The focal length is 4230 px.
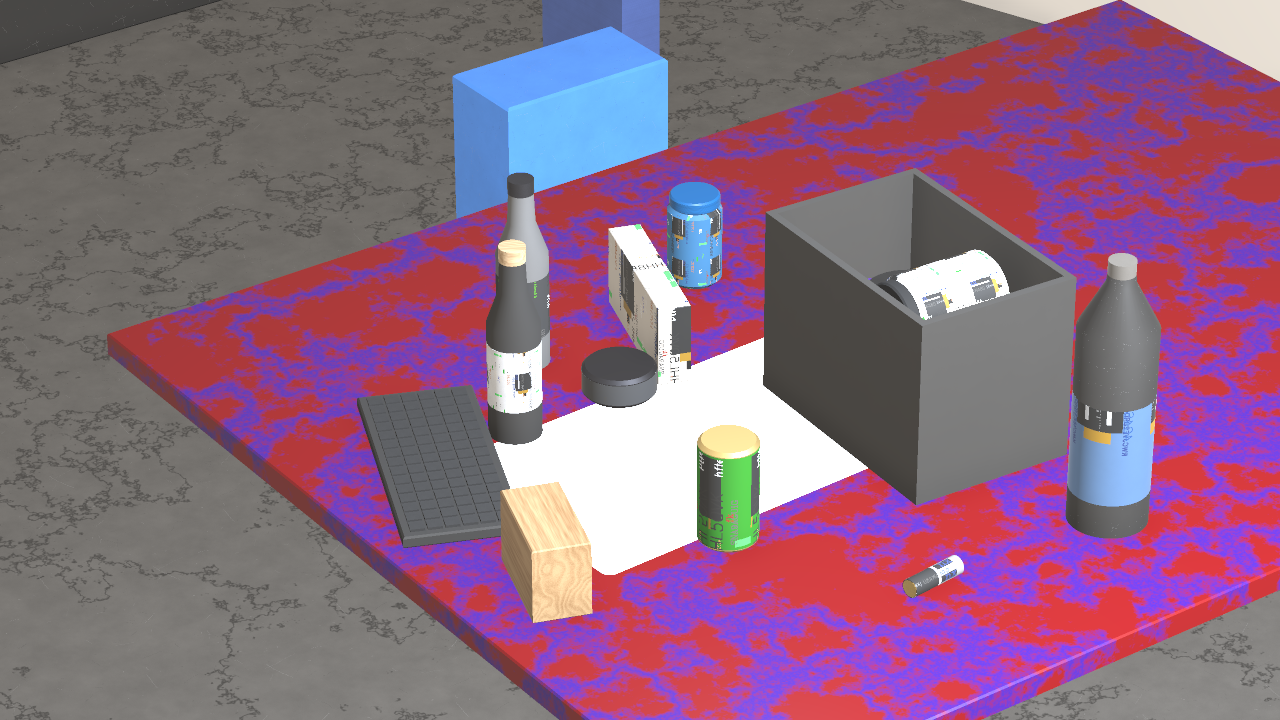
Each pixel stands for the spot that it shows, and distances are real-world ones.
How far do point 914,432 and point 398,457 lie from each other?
56.1cm

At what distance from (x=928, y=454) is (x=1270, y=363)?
0.51 meters

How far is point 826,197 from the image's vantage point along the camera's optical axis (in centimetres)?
466.4

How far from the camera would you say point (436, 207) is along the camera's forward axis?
6853 millimetres

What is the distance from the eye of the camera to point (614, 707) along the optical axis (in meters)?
4.19

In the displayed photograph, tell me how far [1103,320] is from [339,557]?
185.1 centimetres

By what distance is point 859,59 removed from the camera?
732.7 cm

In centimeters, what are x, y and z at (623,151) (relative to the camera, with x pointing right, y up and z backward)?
(-2.3, 29.5, -597.3)

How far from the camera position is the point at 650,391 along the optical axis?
4707mm

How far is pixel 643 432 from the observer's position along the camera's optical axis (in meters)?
4.66

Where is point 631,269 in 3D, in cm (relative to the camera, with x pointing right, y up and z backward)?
(-1.0, 10.2, -478.7)

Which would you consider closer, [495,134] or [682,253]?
[682,253]

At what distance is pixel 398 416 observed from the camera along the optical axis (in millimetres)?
4653

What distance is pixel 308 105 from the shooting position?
23.544 ft

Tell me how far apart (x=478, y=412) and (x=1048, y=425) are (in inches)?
24.69

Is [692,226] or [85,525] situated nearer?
[692,226]

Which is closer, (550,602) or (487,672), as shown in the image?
(550,602)
